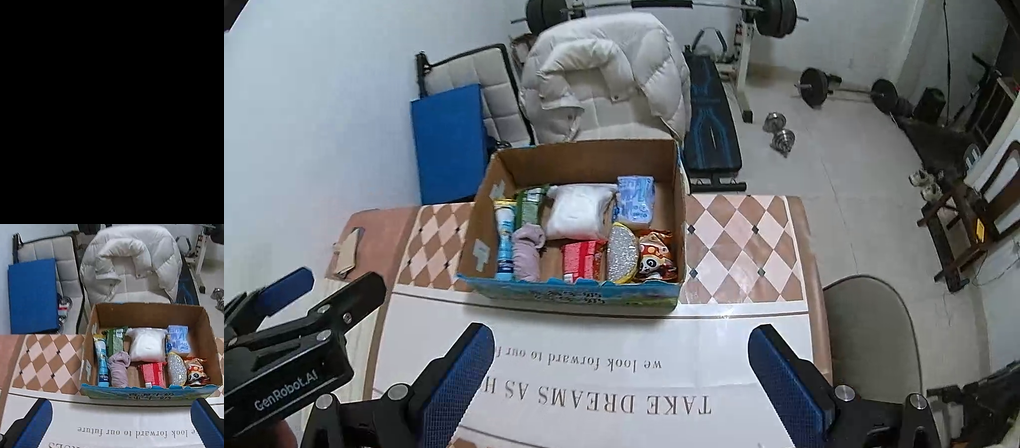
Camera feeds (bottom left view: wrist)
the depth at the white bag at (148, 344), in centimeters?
Around 51.3 cm.

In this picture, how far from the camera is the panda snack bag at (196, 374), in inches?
It's 18.3 in away.

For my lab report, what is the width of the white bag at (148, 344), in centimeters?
I'd estimate 9.4 cm.

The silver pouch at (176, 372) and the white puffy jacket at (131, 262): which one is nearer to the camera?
The silver pouch is the nearer one.

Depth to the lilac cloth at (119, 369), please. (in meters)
Maybe 0.477 m.

